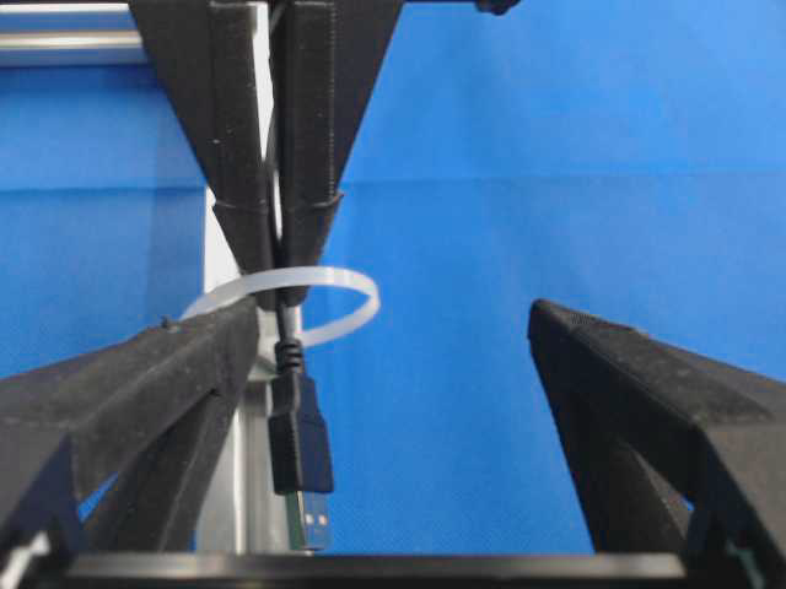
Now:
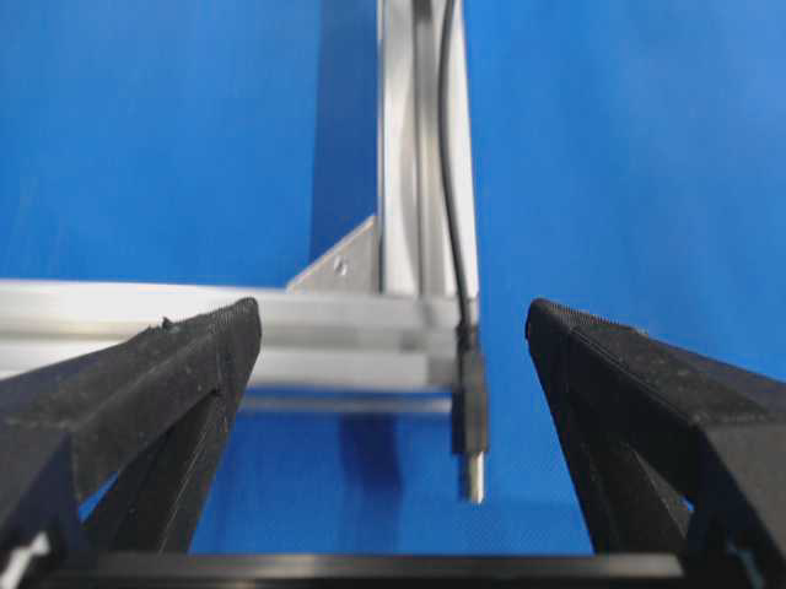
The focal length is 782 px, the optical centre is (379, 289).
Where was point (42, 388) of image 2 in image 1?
on the gripper
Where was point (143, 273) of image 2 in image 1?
out of view
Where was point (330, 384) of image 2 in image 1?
out of view
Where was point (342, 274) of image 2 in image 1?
out of view
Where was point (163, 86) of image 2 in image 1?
out of view
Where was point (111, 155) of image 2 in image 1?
out of view
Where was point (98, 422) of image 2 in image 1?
on the gripper
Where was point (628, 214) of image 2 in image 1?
out of view
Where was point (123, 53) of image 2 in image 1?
out of view
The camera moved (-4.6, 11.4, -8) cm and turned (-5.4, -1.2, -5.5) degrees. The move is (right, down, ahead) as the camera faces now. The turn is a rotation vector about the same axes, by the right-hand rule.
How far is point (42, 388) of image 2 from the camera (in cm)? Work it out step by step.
Match in image 1: it moves with the camera, so can't triangulate
Estimated depth ≈ 9.2 cm
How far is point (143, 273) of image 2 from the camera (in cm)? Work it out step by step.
Match in image 1: out of view, so can't triangulate
Estimated depth ≈ 25.7 cm
